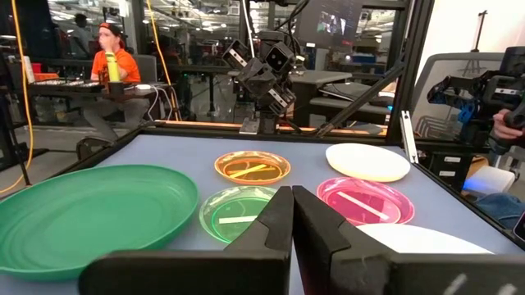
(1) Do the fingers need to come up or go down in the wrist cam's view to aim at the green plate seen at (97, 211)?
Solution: Down.
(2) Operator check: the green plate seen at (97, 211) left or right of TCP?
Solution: Left.
